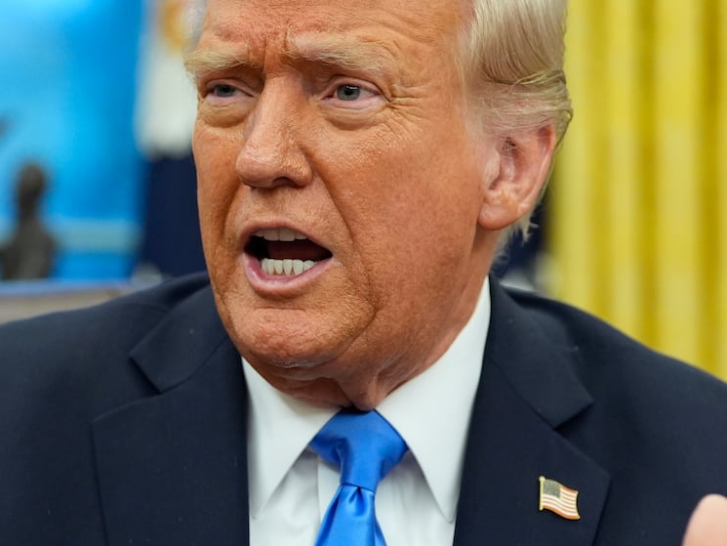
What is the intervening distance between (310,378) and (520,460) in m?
0.21

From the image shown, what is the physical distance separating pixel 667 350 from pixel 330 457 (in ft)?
5.87

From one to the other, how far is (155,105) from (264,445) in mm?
1816

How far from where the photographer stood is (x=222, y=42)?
5.58 feet

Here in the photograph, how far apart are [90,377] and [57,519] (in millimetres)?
164

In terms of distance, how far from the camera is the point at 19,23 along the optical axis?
3.76 metres

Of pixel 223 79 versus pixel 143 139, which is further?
pixel 143 139

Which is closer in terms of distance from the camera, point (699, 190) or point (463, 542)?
point (463, 542)

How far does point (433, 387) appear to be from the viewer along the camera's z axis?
5.86 feet

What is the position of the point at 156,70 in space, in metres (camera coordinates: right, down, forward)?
(-0.38, -0.37, 3.49)

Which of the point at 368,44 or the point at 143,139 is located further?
the point at 143,139

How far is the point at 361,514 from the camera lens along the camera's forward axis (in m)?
1.67

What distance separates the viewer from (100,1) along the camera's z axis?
3.78 m

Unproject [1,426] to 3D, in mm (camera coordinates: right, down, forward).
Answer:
(-335, 142, 1742)

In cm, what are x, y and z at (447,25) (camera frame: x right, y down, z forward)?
(7, -22, 173)

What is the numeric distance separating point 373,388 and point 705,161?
1.87 metres

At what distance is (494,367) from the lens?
1.82 metres

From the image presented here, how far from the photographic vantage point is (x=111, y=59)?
12.4ft

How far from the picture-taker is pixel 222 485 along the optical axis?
1699mm

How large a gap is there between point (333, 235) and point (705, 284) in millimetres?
1926

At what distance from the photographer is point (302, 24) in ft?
5.51
